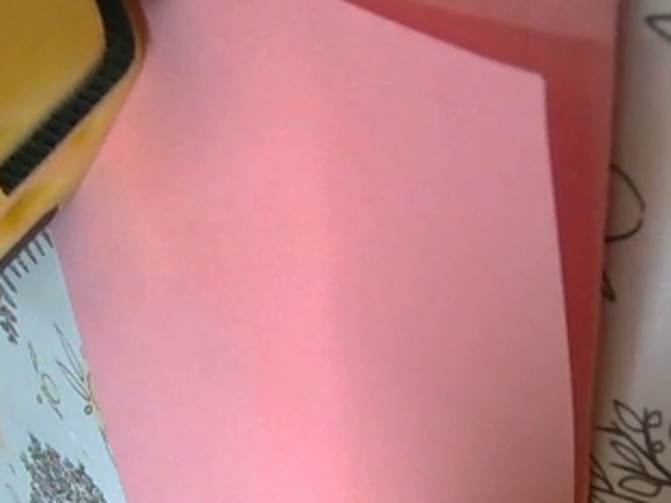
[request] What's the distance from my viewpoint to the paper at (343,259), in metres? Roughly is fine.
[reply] about 0.08m
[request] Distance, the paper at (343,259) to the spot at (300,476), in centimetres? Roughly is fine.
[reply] about 3cm
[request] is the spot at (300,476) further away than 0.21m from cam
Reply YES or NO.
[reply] NO
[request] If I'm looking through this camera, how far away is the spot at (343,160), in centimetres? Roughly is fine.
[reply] about 7cm
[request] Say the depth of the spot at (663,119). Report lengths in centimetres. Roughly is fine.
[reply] about 5cm
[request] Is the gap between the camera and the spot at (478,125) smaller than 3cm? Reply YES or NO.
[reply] NO
